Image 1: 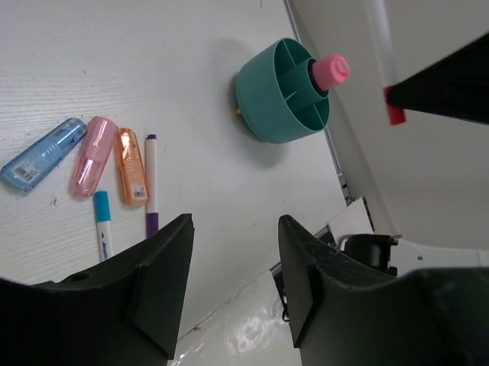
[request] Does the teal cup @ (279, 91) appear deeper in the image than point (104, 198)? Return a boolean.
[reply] true
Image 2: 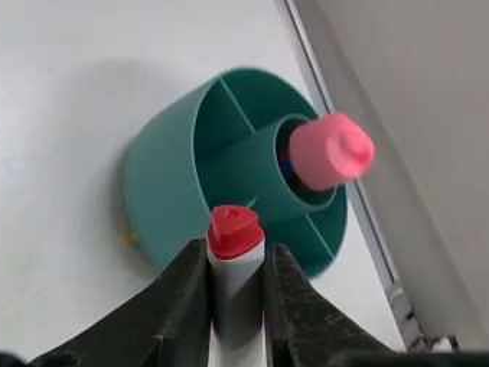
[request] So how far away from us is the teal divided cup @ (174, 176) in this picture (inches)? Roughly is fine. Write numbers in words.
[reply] thirteen inches
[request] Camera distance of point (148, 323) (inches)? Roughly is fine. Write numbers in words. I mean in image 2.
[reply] four inches
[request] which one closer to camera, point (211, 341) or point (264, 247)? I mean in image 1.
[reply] point (211, 341)
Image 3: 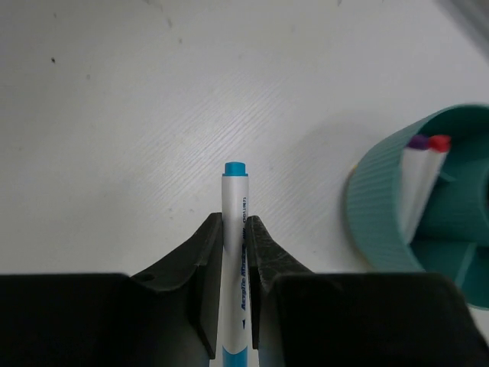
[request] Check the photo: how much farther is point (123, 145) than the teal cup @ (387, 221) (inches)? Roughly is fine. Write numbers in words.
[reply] two inches
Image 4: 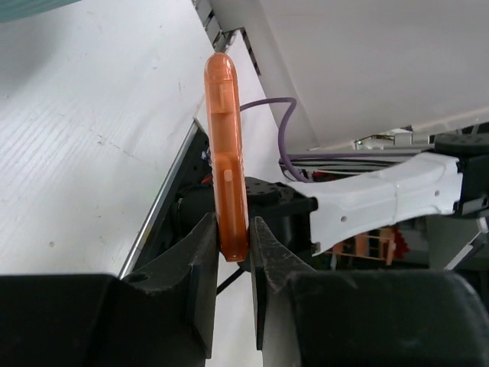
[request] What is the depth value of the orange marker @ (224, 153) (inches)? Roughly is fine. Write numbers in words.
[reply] five inches
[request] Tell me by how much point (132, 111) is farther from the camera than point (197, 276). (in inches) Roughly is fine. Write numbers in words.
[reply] eight inches
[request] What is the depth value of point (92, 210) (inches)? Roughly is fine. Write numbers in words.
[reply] ten inches
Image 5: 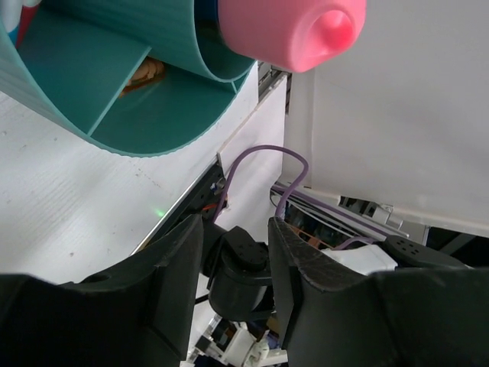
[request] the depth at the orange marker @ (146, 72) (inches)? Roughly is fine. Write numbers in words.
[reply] seven inches
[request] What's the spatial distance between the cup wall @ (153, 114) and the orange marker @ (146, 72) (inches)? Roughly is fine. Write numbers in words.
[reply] one inch
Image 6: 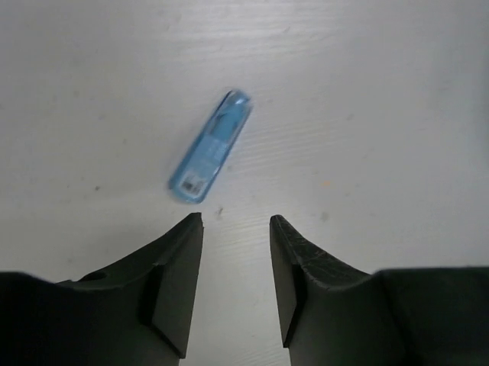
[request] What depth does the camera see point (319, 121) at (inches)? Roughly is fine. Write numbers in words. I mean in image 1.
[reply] nineteen inches
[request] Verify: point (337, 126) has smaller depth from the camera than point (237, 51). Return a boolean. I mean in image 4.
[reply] false
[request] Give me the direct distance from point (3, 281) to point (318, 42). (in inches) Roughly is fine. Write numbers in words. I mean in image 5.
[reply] four inches
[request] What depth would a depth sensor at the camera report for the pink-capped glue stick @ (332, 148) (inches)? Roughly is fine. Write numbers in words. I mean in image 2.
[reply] thirteen inches
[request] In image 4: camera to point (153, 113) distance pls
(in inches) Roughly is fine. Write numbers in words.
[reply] twelve inches
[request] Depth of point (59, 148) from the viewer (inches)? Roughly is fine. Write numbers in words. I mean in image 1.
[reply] eleven inches
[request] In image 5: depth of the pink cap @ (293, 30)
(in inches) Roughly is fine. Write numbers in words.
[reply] three inches
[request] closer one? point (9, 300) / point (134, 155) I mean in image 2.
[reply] point (9, 300)
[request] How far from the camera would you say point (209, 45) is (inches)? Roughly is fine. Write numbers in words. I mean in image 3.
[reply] eleven inches
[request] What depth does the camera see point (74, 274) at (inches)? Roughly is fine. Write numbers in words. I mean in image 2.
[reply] fourteen inches
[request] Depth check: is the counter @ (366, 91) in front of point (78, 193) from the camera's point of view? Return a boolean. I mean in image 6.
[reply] false
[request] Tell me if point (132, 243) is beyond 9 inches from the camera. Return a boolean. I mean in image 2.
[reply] true
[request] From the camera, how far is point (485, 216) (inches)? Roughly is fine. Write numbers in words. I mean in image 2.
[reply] twenty-four inches
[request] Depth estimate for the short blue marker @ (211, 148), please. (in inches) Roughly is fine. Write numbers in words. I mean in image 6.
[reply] eight inches
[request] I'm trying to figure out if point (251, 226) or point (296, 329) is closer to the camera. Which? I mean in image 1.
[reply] point (296, 329)
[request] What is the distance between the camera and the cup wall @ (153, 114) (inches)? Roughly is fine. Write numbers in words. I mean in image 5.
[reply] seven inches
